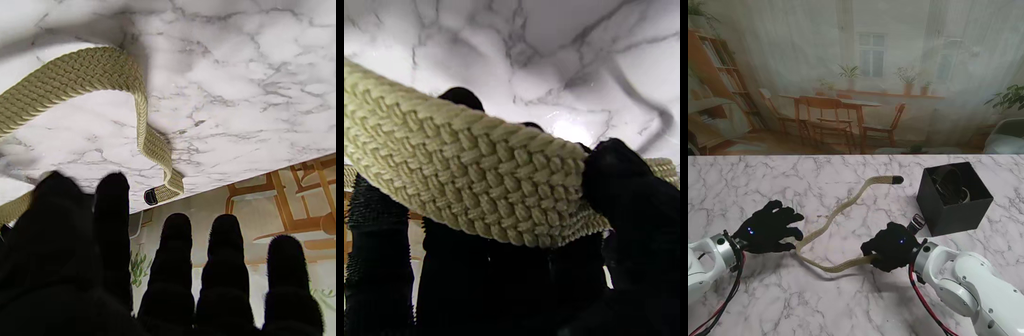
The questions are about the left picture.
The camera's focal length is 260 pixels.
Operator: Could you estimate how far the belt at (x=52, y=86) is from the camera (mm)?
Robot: 137
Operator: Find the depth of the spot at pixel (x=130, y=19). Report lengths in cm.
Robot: 14.1
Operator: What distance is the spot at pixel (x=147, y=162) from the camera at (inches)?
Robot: 14.5
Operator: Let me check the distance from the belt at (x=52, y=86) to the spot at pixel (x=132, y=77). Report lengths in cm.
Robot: 4.8
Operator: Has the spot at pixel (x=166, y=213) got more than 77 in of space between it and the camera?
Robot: No
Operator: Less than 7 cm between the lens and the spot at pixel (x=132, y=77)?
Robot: No
